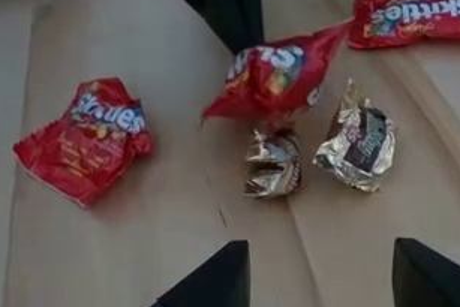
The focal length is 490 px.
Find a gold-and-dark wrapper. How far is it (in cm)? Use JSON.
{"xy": [354, 153], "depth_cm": 21.5}
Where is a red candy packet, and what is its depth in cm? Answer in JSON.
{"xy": [77, 153], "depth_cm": 25.5}
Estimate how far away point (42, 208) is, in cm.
25.1
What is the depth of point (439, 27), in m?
0.267
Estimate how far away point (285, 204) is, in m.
0.225
